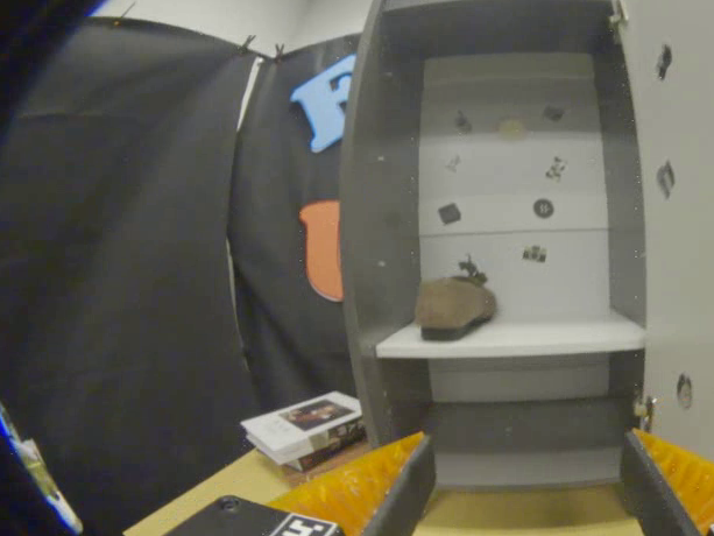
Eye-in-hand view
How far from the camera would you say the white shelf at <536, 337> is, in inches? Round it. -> ~16 in.
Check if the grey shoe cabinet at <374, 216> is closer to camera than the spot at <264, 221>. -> Yes.
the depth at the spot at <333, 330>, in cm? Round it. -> ~102 cm.
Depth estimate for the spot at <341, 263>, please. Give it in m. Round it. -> ~0.45 m.
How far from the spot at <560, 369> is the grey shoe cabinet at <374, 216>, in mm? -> ~430 mm.
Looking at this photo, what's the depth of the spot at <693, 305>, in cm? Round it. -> ~21 cm.
